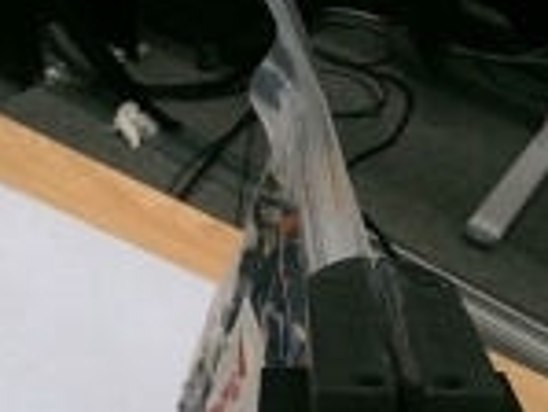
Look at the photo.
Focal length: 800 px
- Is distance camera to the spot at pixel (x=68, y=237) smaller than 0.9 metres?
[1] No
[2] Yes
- [2]
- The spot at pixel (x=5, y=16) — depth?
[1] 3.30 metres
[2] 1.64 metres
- [2]
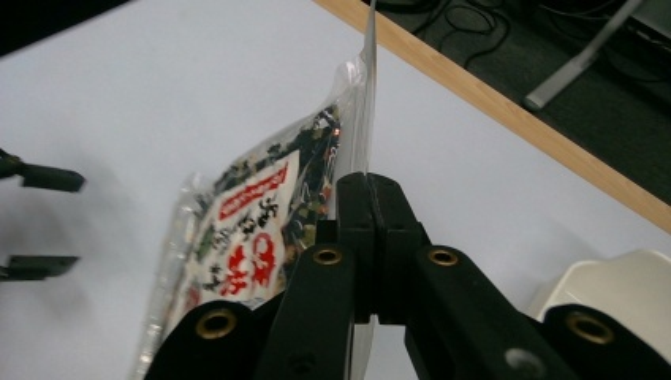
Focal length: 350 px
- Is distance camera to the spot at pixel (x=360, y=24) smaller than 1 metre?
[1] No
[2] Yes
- [2]
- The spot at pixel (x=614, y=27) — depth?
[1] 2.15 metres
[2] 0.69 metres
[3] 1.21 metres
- [3]
